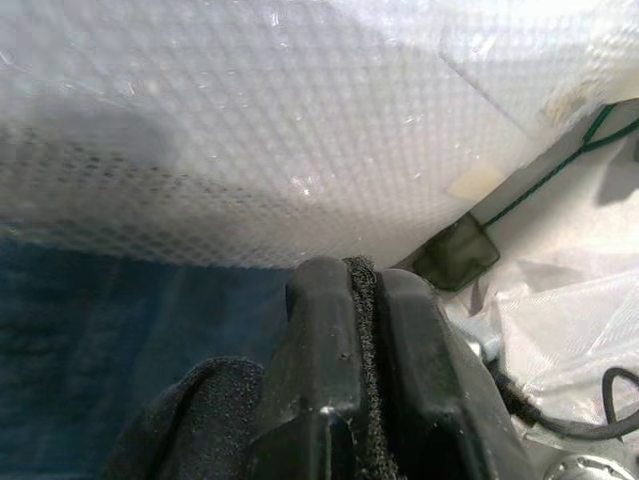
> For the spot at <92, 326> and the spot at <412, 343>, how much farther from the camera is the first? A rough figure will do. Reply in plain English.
My estimate is 188 millimetres.
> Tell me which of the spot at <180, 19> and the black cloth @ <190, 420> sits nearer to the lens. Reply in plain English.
The black cloth @ <190, 420> is closest.
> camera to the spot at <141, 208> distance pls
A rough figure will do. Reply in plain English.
It's 197 millimetres away.
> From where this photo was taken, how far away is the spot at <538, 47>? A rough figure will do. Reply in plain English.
228 millimetres or so.
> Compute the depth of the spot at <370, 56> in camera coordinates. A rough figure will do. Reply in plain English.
About 180 millimetres.
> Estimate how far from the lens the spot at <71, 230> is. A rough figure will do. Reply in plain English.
It's about 193 millimetres away.
